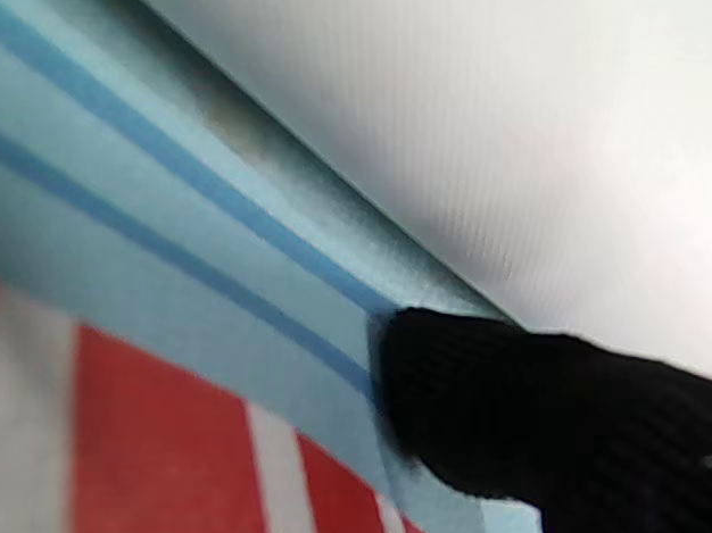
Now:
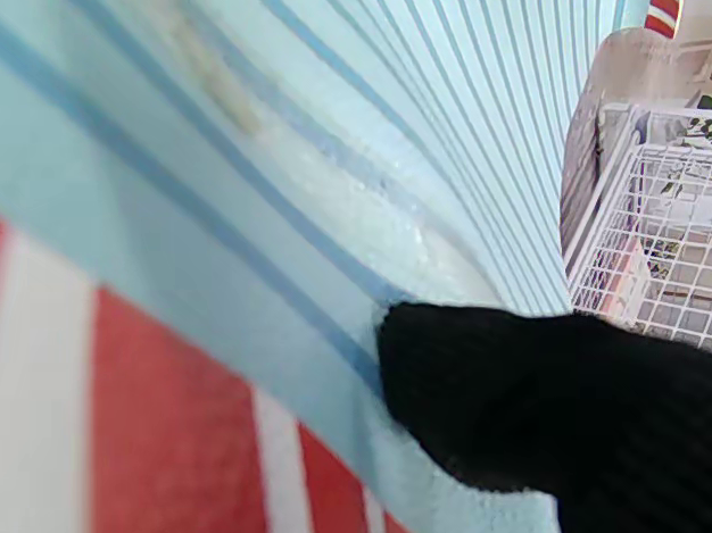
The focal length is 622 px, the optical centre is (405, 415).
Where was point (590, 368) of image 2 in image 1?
on the gripper
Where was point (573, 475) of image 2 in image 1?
on the gripper
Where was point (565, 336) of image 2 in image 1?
on the gripper
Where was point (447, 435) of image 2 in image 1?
on the gripper
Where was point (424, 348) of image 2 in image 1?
on the gripper
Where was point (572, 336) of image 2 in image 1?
on the gripper
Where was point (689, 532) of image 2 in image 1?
on the gripper
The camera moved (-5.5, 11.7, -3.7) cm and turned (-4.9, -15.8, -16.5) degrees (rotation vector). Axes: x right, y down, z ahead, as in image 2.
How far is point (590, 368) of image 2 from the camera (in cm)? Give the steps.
Match in image 1: it moves with the camera, so can't triangulate
Depth ≈ 7.3 cm
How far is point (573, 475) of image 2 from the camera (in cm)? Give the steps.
Match in image 1: it moves with the camera, so can't triangulate
Depth ≈ 7.1 cm
